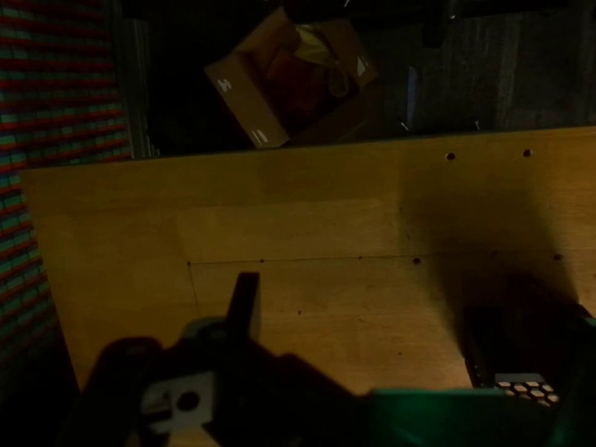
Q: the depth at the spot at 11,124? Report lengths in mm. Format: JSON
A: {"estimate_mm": 965}
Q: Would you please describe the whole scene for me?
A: The photo is a dim view looking down on a wooden tabletop marked with small holes and thin lines, with dark gripper parts along the bottom edge. An open cardboard box sits beyond the table's far edge, and a colourful striped surface is visible on the left. A dark object with a pattern of holes is at the lower right.
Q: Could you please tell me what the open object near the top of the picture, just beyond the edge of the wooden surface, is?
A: It is an open brown cardboard box with something inside it.
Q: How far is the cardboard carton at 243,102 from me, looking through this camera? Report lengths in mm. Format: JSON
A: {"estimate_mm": 1245}
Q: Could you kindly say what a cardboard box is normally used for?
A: It is normally used for storing, packing or shipping things.
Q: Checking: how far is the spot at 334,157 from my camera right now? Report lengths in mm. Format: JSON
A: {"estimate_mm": 546}
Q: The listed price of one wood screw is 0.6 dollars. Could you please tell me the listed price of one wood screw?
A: The listed price of one wood screw is 0.6 dollars.
